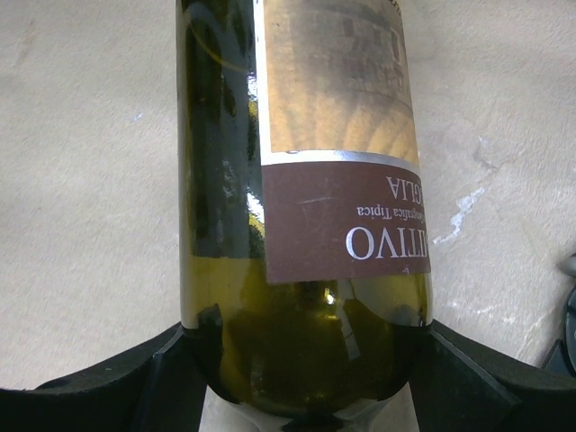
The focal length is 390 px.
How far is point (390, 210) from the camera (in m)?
0.094
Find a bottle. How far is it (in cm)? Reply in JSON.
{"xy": [306, 292], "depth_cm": 8.5}
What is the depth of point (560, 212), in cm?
15.5
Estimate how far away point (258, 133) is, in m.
0.089
